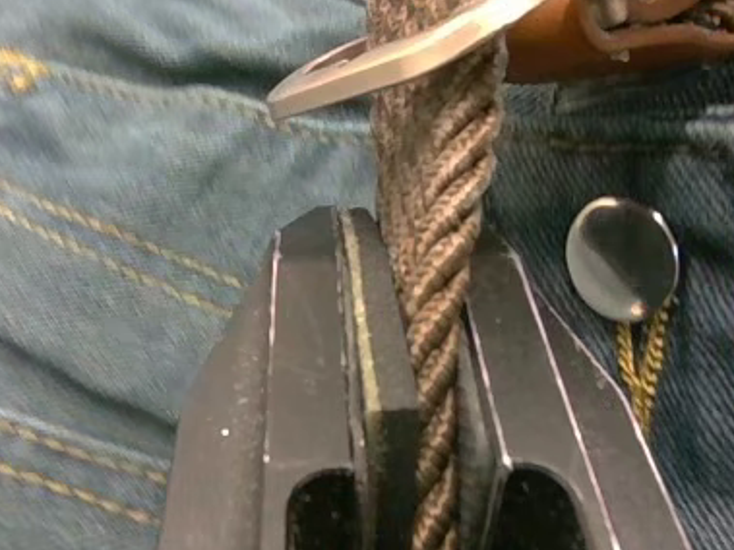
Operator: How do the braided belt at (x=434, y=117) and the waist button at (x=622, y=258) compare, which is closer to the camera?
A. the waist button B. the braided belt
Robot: B
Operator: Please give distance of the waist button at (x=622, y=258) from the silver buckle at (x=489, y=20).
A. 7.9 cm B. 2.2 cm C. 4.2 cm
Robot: C
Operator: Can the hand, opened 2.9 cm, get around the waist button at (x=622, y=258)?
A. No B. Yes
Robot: B
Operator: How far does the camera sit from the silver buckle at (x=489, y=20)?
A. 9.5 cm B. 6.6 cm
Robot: B
